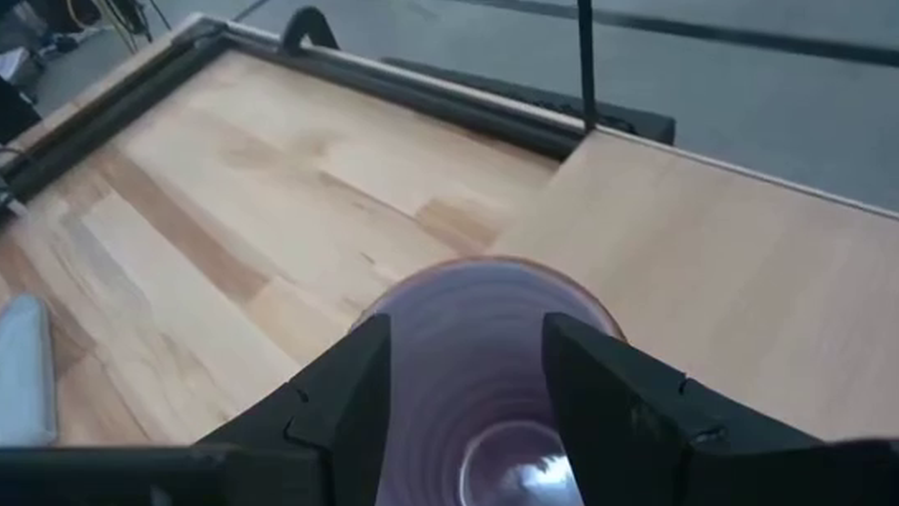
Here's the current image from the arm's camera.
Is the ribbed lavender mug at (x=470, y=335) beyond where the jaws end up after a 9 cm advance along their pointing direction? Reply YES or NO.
NO
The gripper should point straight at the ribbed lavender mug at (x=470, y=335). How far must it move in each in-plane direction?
1 cm right, 4 cm down
